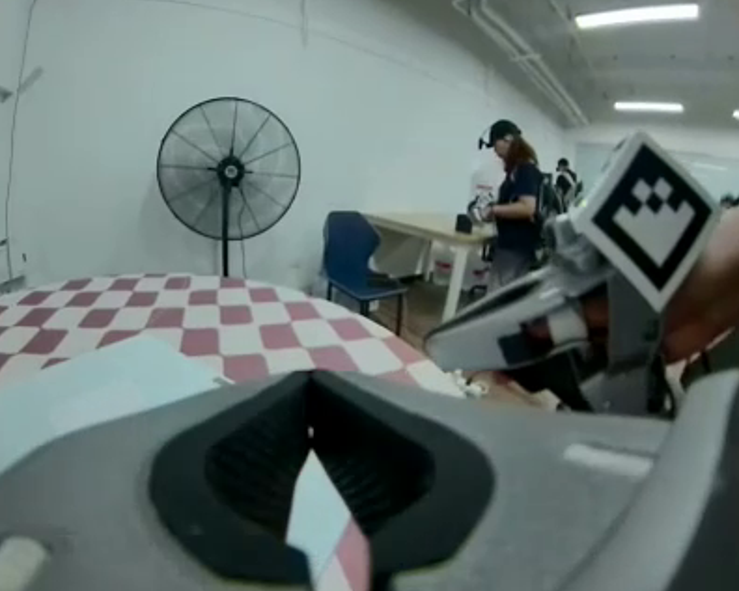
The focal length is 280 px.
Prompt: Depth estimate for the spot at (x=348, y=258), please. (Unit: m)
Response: 1.77

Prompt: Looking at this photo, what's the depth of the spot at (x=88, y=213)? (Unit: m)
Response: 1.00

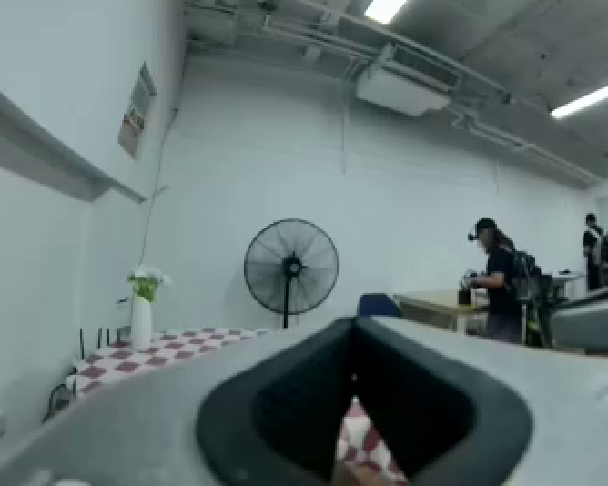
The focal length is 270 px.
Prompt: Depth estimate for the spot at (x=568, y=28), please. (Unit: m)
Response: 1.45

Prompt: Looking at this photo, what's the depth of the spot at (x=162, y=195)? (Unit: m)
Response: 2.25

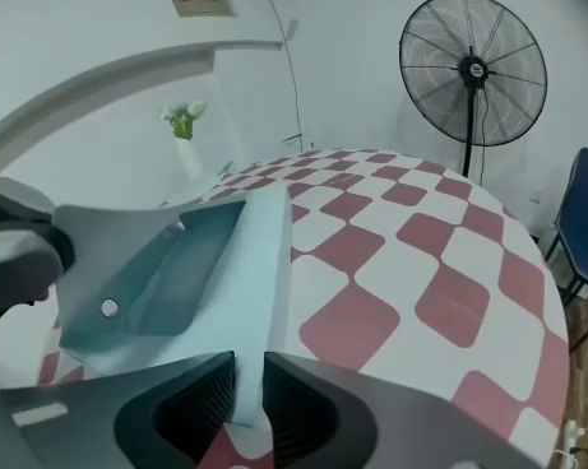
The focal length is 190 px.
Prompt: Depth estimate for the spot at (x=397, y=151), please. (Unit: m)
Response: 1.38

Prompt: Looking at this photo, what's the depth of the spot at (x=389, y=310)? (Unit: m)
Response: 0.17

